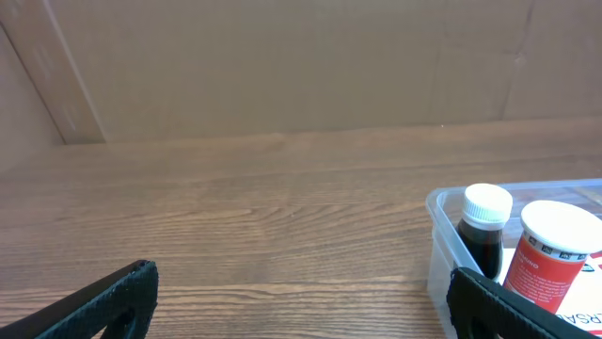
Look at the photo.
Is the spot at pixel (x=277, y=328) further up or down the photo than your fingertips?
down
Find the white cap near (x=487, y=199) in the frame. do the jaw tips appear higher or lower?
lower
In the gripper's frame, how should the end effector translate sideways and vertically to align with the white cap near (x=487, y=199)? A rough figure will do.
right by 13 cm; down by 4 cm
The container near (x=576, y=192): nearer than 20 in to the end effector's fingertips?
yes
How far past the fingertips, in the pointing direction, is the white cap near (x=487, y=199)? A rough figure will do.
11 cm
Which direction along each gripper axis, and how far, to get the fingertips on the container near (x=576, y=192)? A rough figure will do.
right by 22 cm; down by 5 cm; forward by 14 cm
